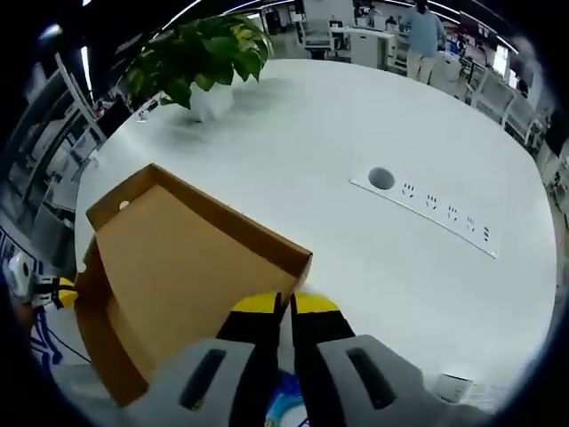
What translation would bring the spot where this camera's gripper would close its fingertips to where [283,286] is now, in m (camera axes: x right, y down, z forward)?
(-0.013, 0.011, 0.024)

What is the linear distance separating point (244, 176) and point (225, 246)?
0.149 metres

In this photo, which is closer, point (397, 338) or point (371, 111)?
point (397, 338)

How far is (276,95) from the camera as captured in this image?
445 mm

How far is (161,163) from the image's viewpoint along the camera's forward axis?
386 millimetres

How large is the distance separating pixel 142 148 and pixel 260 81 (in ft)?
1.549

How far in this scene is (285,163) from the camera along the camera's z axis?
29.7cm

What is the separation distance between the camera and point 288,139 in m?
0.329

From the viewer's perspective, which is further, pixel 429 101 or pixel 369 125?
pixel 429 101

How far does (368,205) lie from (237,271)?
0.595 feet

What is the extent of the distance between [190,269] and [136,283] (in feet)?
0.236

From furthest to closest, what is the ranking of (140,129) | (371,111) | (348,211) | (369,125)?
(140,129) > (371,111) > (369,125) > (348,211)

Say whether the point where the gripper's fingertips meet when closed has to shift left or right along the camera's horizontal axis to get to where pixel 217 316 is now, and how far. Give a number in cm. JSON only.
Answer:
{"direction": "left", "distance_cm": 6.8}

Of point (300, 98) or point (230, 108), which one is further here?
point (230, 108)

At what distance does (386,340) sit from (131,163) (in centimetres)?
75.0

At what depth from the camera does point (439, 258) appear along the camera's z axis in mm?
174

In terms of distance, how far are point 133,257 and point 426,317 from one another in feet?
1.153

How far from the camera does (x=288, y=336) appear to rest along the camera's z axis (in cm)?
16.8

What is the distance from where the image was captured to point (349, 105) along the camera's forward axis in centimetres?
36.5

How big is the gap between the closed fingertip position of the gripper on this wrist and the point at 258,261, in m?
0.056

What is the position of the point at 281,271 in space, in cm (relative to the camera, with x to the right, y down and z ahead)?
(-0.4, 5.6, 16.3)

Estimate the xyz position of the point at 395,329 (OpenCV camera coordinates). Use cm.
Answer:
(12.0, 13.1, 14.8)

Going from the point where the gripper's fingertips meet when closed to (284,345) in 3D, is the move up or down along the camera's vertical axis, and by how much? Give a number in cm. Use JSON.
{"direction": "down", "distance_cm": 9.0}

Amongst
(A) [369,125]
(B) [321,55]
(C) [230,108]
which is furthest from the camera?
(B) [321,55]

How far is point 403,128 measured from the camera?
0.991ft

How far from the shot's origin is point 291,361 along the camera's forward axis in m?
0.152

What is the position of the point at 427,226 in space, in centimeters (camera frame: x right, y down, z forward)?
(19.1, 2.2, 19.9)
